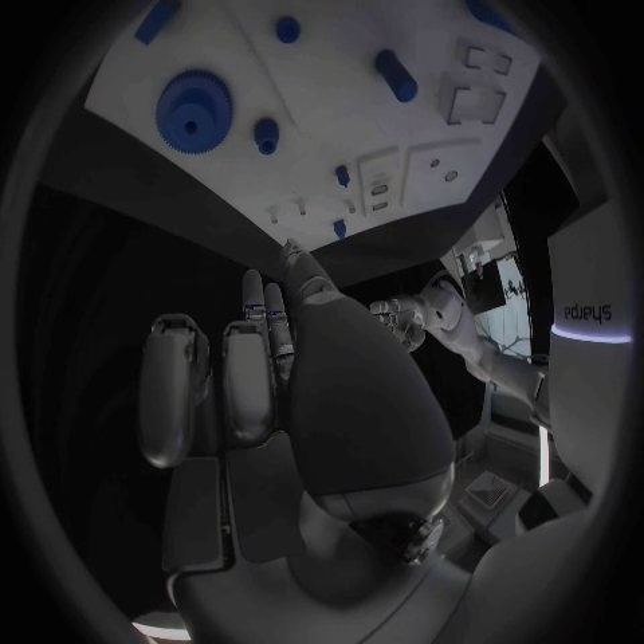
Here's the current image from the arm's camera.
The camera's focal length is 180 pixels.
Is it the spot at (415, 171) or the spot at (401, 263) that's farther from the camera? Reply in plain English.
It's the spot at (401, 263).
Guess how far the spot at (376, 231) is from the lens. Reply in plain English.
I'd say 13.8 in.
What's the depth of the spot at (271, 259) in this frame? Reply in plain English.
Somewhere near 14.3 in.
